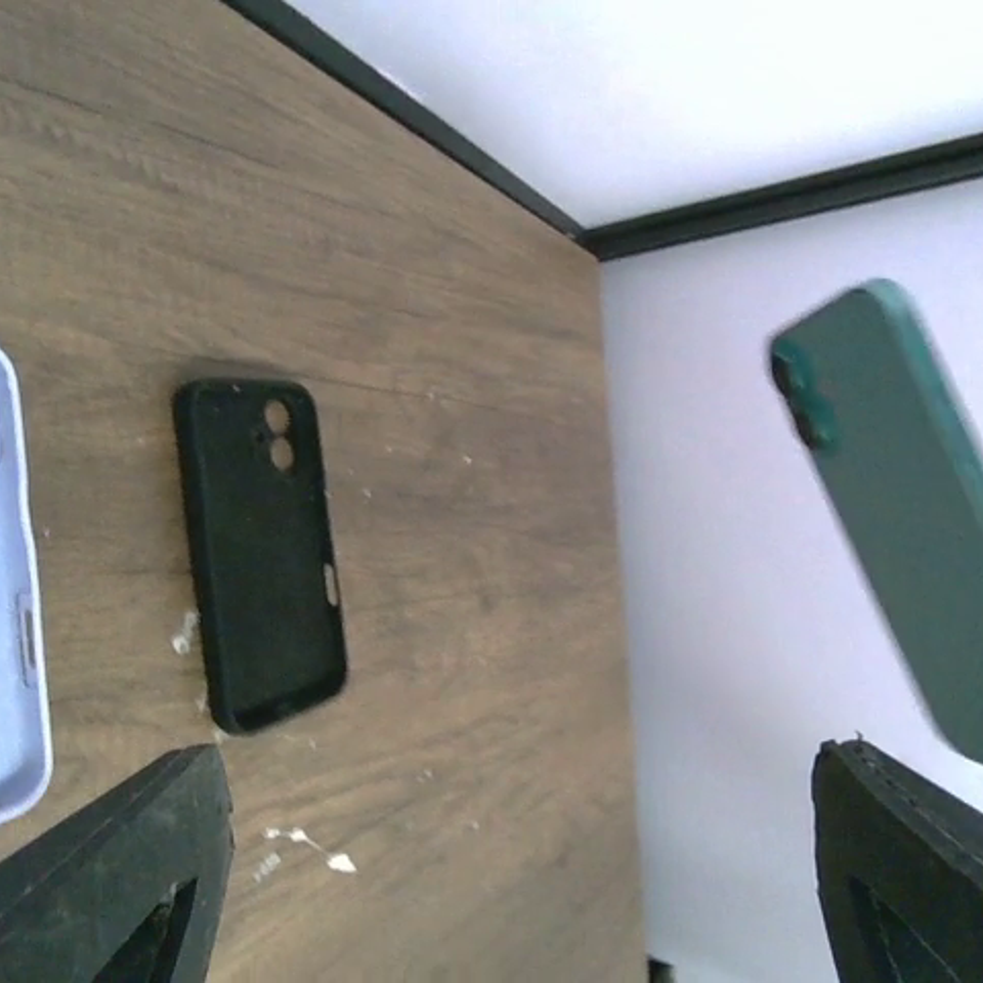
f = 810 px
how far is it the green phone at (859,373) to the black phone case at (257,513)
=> about 10.1 inches
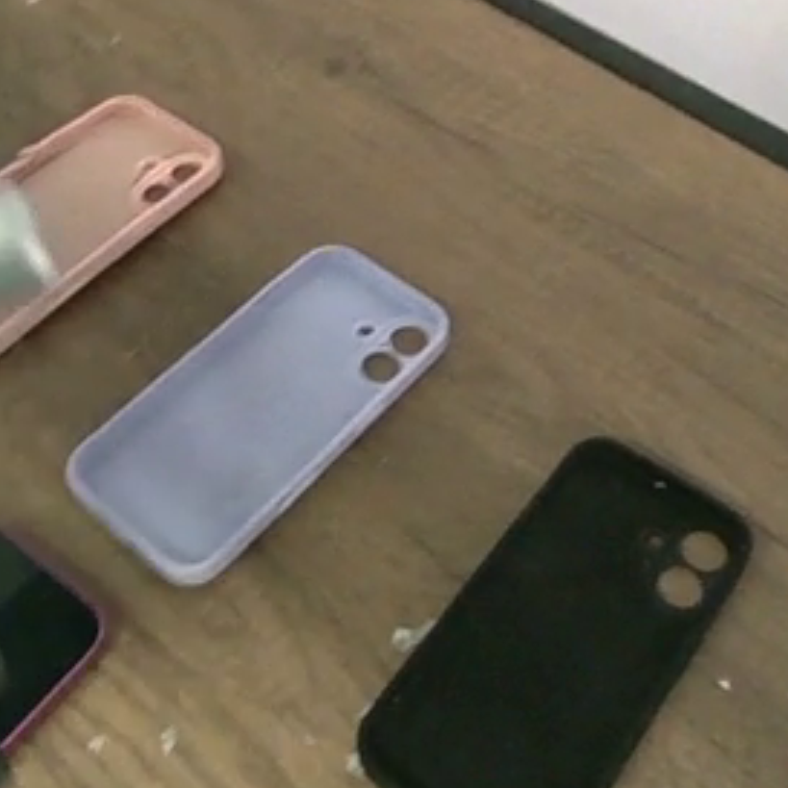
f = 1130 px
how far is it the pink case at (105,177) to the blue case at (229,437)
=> about 6.3 inches
